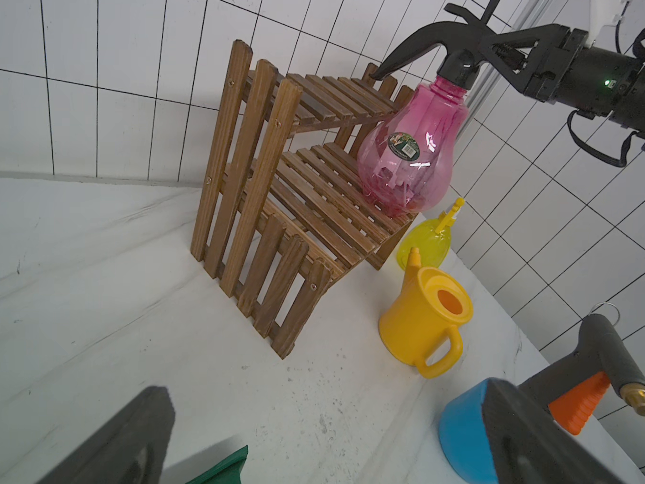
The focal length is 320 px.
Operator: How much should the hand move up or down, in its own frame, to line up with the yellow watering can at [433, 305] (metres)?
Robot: down 0.209 metres
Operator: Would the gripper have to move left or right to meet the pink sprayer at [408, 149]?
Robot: right
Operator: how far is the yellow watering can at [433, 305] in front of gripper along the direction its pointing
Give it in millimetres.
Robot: 271 millimetres
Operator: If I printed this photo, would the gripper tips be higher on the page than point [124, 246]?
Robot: no
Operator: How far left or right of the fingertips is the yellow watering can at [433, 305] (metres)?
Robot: right 0.161 metres
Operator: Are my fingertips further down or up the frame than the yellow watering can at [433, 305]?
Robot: down
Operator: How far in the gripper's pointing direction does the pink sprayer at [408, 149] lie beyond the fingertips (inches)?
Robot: 13.7 inches
